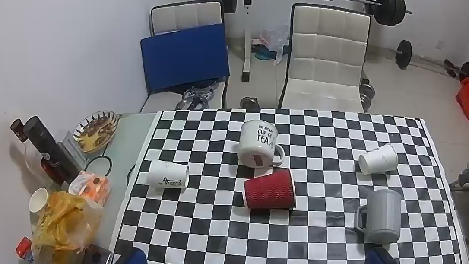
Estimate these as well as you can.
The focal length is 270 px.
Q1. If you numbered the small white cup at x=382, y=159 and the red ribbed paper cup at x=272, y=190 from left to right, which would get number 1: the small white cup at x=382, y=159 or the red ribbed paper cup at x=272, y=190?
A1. the red ribbed paper cup

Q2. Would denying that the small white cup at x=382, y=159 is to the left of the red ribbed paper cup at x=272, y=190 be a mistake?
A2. no

